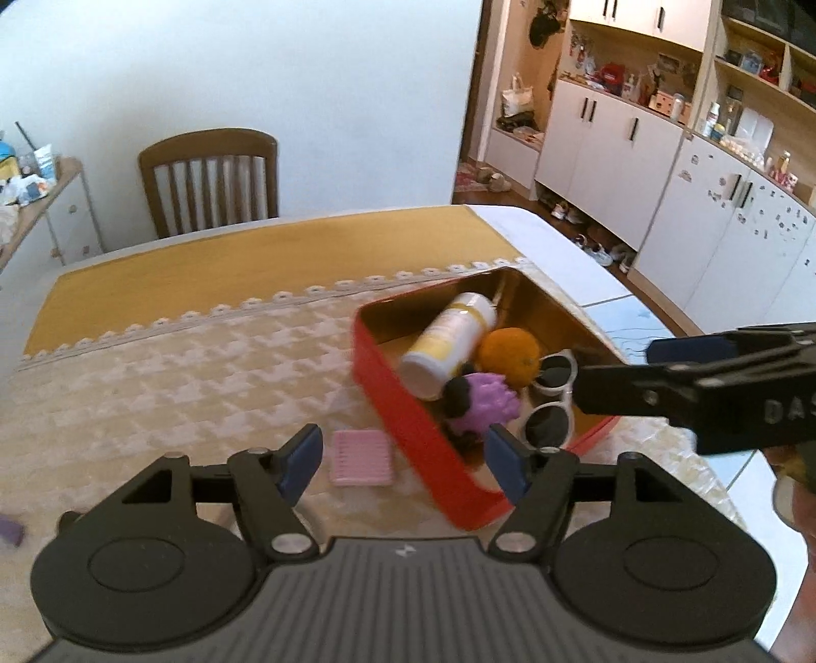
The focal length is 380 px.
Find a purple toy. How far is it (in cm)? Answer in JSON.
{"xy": [489, 404], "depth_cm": 26.3}
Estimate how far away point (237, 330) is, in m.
0.355
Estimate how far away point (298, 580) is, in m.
0.050
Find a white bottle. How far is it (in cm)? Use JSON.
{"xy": [448, 347], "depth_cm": 29.6}
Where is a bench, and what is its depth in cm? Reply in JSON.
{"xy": [177, 366], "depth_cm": 31.5}
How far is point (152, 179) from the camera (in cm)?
86.9
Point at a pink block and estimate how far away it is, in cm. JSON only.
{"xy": [361, 458], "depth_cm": 27.0}
